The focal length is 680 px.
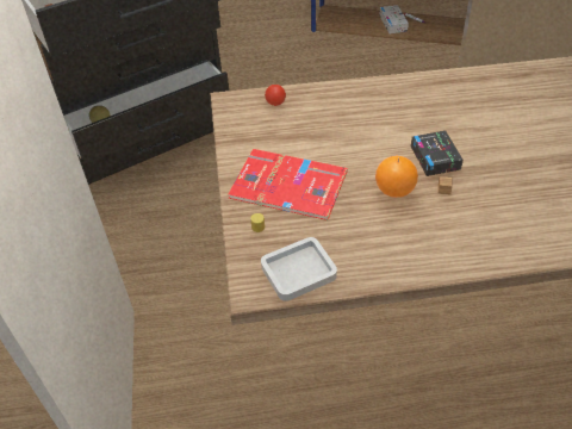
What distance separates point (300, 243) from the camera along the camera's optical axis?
3.647 ft

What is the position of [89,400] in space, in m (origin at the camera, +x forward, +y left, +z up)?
(1.360, 0.386, -0.368)

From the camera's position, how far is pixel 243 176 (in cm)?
123.3

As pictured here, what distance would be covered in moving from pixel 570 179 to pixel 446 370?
0.756m

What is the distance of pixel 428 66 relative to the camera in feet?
8.898

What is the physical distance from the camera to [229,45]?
2853mm

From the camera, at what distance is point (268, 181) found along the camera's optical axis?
48.11 inches

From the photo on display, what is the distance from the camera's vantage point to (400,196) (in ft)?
3.843

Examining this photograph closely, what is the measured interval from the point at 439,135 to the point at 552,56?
1585 mm

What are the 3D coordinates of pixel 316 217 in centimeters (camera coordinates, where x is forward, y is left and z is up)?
(117.1, -5.3, -0.5)

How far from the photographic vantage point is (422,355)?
5.973ft

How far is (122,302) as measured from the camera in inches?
70.99

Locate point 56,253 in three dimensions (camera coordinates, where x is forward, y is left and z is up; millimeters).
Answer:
(1259, 417, -71)

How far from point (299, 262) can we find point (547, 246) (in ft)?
1.359

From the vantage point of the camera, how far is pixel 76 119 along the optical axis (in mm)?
2294

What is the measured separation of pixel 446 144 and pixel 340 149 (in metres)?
0.199
